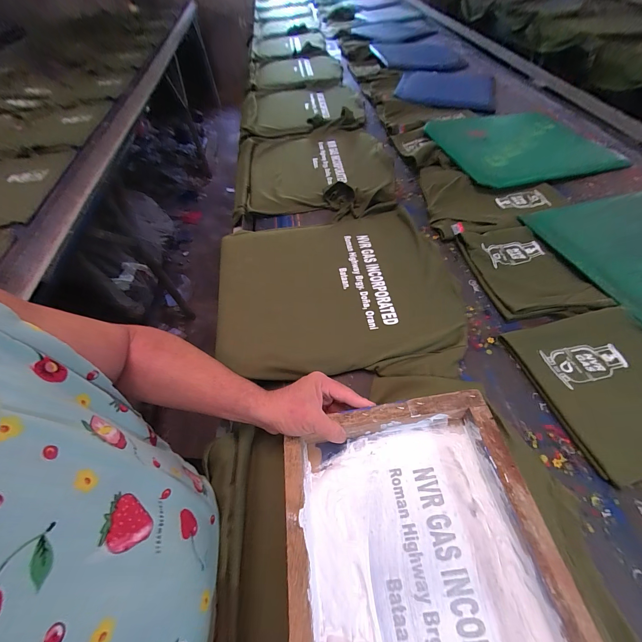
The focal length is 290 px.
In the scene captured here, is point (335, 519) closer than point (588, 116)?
Yes

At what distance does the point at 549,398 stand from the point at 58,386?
2.144ft

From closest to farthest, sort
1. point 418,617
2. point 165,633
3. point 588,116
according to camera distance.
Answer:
point 165,633, point 418,617, point 588,116

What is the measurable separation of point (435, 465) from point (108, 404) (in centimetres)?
40.8

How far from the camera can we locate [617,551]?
359 millimetres

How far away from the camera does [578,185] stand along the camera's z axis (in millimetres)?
773

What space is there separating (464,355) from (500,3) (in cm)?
240.7

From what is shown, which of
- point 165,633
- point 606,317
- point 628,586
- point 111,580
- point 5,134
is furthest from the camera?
point 5,134

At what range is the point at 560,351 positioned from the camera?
1.656 feet

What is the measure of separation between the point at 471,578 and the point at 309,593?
6.93 inches

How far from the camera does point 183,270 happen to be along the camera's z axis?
2003 millimetres

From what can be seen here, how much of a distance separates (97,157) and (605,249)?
1.479 m

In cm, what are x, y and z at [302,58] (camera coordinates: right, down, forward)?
(-9.2, -129.6, 141.4)

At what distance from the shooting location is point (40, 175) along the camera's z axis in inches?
40.00

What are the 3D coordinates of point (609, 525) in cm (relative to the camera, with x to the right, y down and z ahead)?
(37.7, 26.7, 37.5)

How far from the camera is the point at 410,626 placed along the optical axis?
0.299 metres

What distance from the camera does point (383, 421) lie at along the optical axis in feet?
1.285

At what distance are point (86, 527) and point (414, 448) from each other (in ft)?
1.180

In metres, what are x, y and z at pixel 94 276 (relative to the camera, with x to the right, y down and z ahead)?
(-1.128, -0.222, 1.428)

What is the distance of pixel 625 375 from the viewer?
0.475 metres

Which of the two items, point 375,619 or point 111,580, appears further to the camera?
point 375,619

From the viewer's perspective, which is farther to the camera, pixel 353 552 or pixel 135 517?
pixel 353 552

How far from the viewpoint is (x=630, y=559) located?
0.354m
